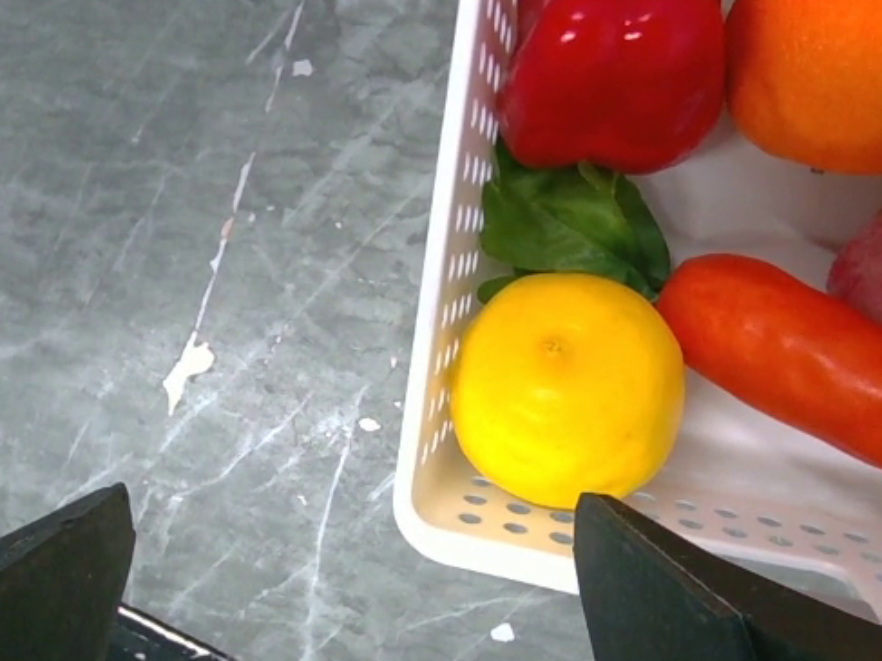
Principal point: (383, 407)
With x right, y down, z forward as the camera axes, give the position of the lemon relative to the gripper's fingertips in centimeters.
=> [6.0, -3.3, 8.0]
Relative to the camera, what is the 3D location of the red pepper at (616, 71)? Give three values in centimeters along the axes x right, y down, z forward.
=> [6.1, -8.8, 20.5]
